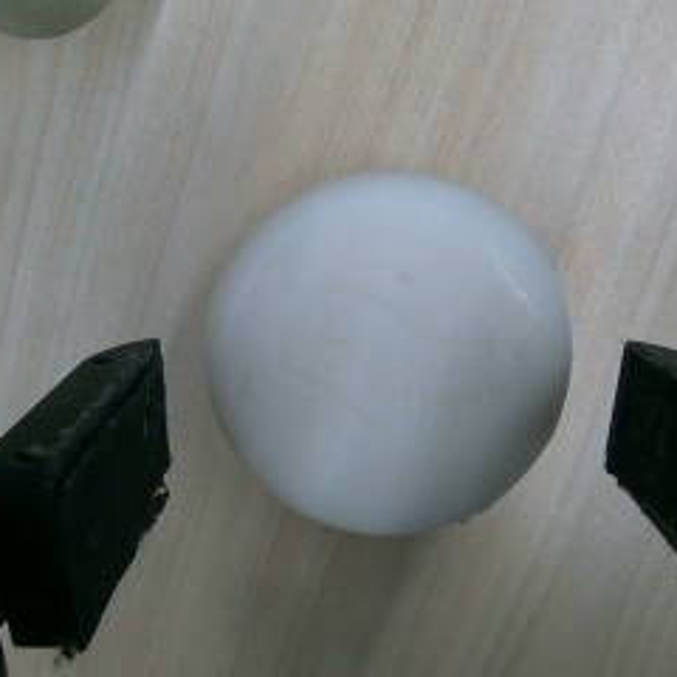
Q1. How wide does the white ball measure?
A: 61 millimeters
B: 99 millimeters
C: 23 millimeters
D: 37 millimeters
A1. A

